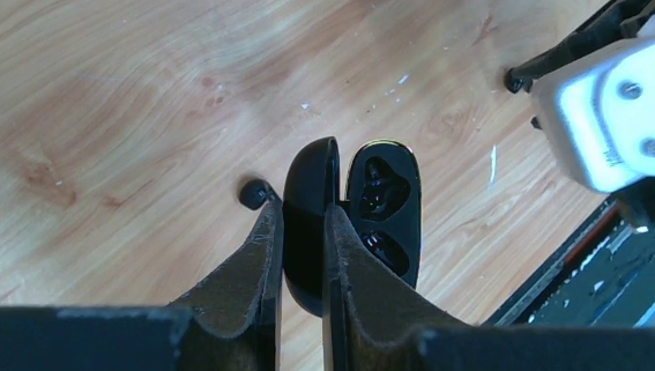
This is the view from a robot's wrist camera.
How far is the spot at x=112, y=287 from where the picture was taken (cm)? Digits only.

26.2

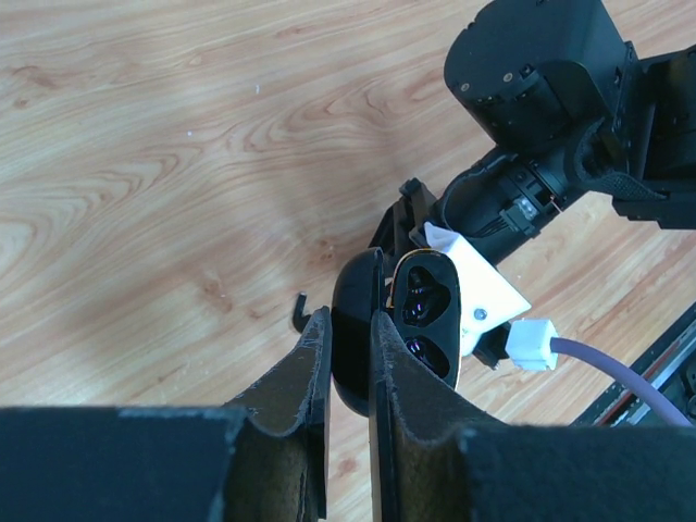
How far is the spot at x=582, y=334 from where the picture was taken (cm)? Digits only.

48.5

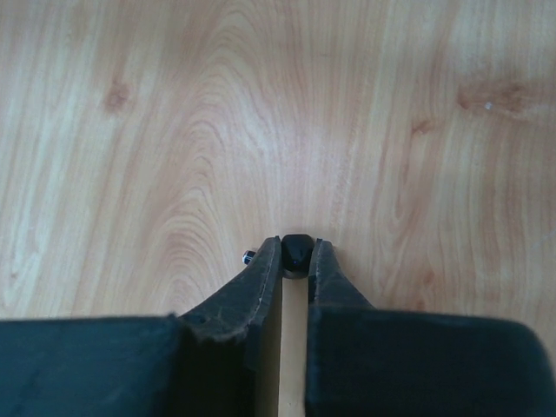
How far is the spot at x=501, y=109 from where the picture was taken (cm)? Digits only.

13.9

